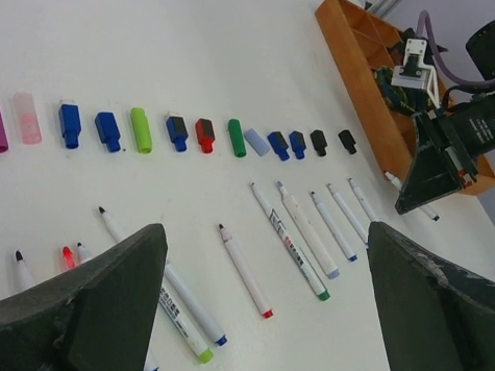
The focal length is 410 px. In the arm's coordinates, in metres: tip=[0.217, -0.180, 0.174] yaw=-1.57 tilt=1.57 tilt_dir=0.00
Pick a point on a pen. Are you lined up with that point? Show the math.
Pen: pixel (297, 253)
Where the gripper would land, going straight down: (116, 349)
Error right in the picture ≈ 0.143 m
Error up in the picture ≈ 0.109 m
Picture right, in the arm's axes = (cos(yaw), sin(yaw)) = (cos(-1.57), sin(-1.57)) = (0.001, -1.000)
Picture up, in the arm's axes = (-sin(yaw), cos(yaw)) = (1.000, 0.001)
Move = error right · picture right + error up · picture up = 0.143 · (0.001, -1.000) + 0.109 · (1.000, 0.001) = (0.109, -0.143) m
Target = tip + move = (0.217, -0.180) + (0.109, -0.143) = (0.326, -0.323) m
Length of the move = √(0.109² + (-0.143)²) = 0.180 m
Lined up (within 0.02 m)? 0.180 ≥ 0.02, so no
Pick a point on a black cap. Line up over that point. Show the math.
Black cap: pixel (345, 135)
Where the gripper would land, going straight down: (116, 349)
Error right in the picture ≈ 0.229 m
Error up in the picture ≈ 0.309 m
Picture right, in the arm's axes = (cos(yaw), sin(yaw)) = (cos(-1.57), sin(-1.57)) = (0.001, -1.000)
Picture up, in the arm's axes = (-sin(yaw), cos(yaw)) = (1.000, 0.001)
Move = error right · picture right + error up · picture up = 0.229 · (0.001, -1.000) + 0.309 · (1.000, 0.001) = (0.309, -0.229) m
Target = tip + move = (0.217, -0.180) + (0.309, -0.229) = (0.526, -0.409) m
Length of the move = √(0.309² + (-0.229)²) = 0.385 m
Lined up before moving (within 0.02 m)? 0.385 ≥ 0.02, so no
